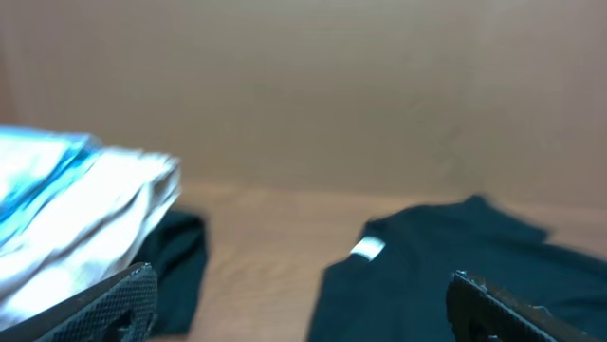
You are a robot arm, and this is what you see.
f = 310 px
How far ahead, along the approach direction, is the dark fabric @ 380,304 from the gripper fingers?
0.187 metres.
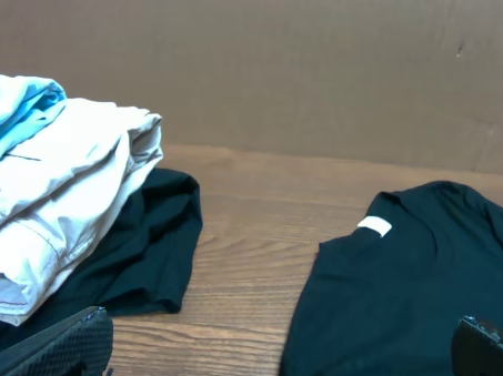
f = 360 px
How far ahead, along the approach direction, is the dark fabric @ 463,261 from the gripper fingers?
0.265 metres.
